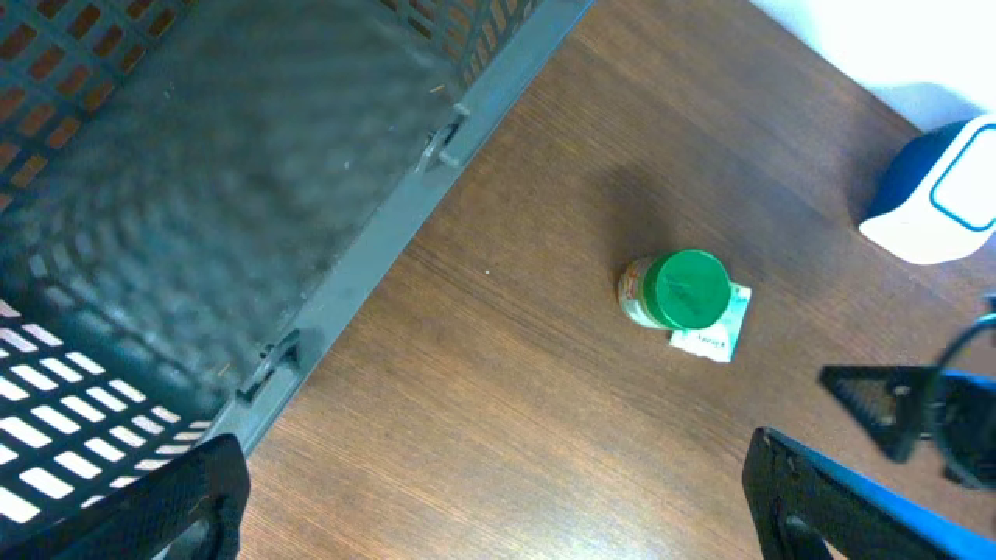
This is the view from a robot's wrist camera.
How broad is the jar? Reply in plain English.
6.0 cm, roughly.
If I'm looking through this camera, how far away is the jar? Reply in plain English.
Somewhere near 40.7 cm.
Figure out the length of the jar. Reply in plain English.
Around 9.6 cm long.
